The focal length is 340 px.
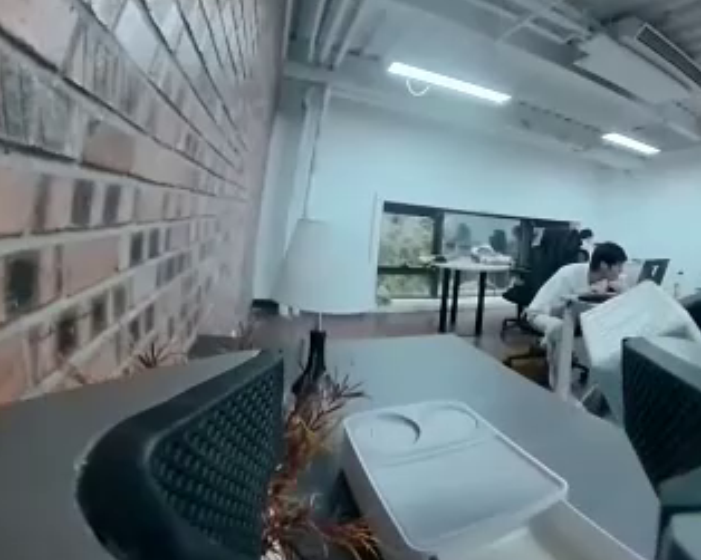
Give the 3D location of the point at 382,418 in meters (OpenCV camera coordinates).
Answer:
(0.043, 0.214, 0.534)

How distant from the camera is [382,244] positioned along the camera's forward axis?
4.192 meters

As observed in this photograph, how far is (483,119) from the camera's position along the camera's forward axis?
10.981 feet

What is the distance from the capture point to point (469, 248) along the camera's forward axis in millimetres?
4343

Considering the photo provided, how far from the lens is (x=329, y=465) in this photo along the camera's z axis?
1.771ft

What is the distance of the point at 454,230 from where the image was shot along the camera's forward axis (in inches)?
167.48

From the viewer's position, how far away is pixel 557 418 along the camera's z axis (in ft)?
2.045

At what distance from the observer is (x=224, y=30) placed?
638 mm

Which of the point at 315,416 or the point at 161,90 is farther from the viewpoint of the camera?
the point at 161,90

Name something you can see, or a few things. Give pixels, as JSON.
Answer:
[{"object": "box", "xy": [498, 525]}]

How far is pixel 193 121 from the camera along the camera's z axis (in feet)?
2.071

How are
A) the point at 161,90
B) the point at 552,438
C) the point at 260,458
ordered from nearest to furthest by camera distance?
the point at 260,458
the point at 161,90
the point at 552,438

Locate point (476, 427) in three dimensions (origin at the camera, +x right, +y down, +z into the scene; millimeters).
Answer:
(177, 232, 496)

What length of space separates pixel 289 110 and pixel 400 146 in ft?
4.501

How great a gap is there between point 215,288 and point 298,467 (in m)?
1.099

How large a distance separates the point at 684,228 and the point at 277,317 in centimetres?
499.6

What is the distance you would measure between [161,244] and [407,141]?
367.2 cm

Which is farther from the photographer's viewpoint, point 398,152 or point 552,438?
point 398,152
